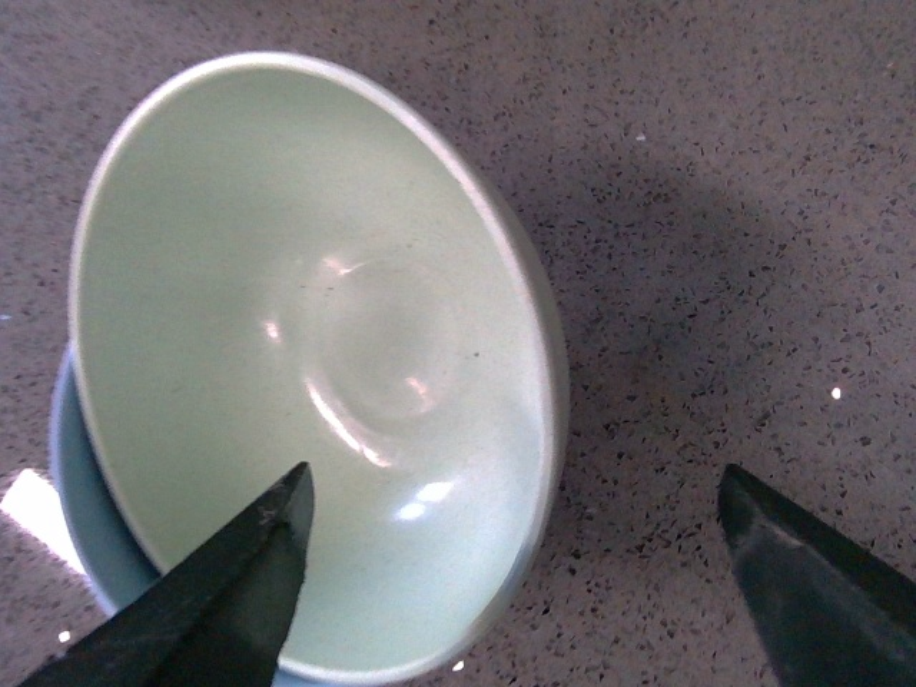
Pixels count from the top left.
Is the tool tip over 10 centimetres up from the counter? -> no
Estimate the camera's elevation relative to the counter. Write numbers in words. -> nineteen centimetres
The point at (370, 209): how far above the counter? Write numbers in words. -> four centimetres
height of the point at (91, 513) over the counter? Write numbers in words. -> five centimetres
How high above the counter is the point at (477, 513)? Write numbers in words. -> three centimetres
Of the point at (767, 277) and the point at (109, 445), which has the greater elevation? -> the point at (109, 445)
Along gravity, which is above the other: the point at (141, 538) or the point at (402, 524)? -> the point at (141, 538)
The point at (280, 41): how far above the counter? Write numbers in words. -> zero centimetres
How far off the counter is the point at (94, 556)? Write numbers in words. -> six centimetres
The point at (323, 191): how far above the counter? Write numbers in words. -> five centimetres
